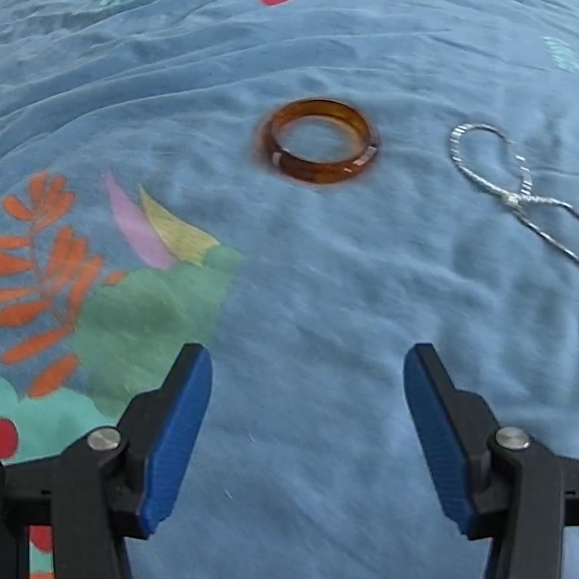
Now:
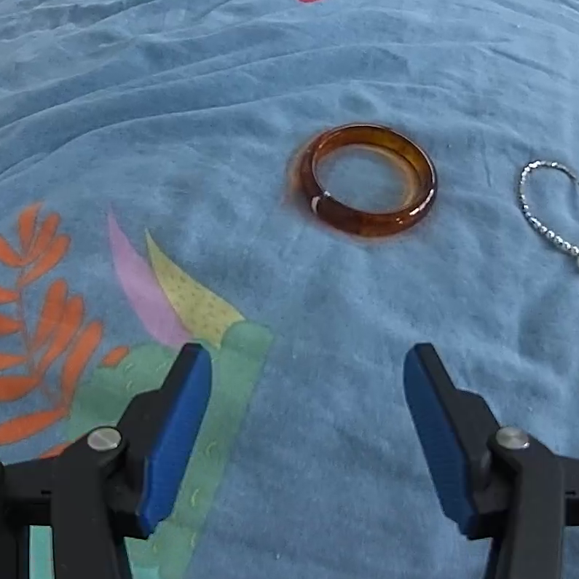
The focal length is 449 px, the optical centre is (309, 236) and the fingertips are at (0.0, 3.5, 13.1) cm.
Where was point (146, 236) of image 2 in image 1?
[139, 188]
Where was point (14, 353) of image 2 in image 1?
[27, 286]
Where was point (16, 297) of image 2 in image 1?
[28, 242]
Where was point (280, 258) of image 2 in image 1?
[248, 198]
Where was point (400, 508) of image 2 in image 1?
[355, 393]
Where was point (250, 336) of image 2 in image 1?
[224, 256]
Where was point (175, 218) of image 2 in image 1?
[163, 173]
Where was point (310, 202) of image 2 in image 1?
[272, 157]
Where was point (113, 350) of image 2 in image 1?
[112, 274]
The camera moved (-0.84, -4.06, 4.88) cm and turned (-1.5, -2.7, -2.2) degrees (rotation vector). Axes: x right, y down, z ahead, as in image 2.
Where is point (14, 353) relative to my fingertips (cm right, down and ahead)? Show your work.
In image 1: (27, 286)
Lens distortion: too large to triangulate
Depth ≈ 17.9 cm
Right of the camera ≈ -14.4 cm
Down from the camera ≈ 5.7 cm
From the fingertips = (right, down, depth) - fingertips = (-14.4, 5.7, 17.9) - (0.0, 3.5, 13.1) = (-14.4, 2.2, 4.8) cm
Would the fingertips close on that exact spot? no
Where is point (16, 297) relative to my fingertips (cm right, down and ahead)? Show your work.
In image 1: (28, 242)
Lens distortion: too large to triangulate
Depth ≈ 19.5 cm
Right of the camera ≈ -15.2 cm
Down from the camera ≈ 3.2 cm
From the fingertips = (right, down, depth) - fingertips = (-15.2, 3.2, 19.5) - (0.0, 3.5, 13.1) = (-15.2, -0.3, 6.4) cm
Would the fingertips close on that exact spot? no
